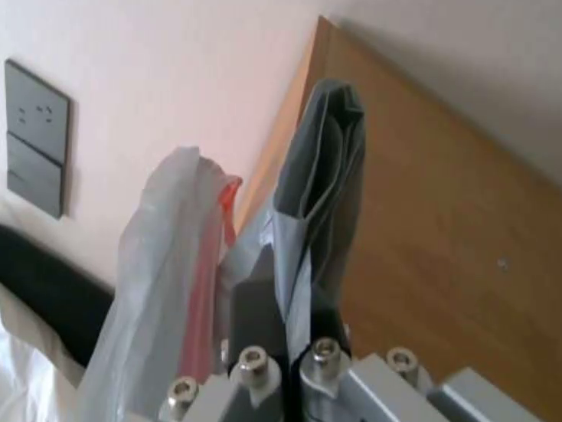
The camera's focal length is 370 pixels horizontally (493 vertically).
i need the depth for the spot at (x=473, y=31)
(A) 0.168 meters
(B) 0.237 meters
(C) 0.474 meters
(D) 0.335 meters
(D)
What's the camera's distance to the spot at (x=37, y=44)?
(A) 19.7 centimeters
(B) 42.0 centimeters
(B)
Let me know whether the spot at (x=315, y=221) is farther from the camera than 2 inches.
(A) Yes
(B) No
(A)
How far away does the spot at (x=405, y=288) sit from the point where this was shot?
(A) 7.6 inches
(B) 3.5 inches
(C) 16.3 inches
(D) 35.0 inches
(A)
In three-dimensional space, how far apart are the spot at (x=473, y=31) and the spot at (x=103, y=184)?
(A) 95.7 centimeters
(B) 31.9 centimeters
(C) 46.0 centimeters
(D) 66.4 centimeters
(C)
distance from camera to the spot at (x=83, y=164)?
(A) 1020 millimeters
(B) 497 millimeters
(B)
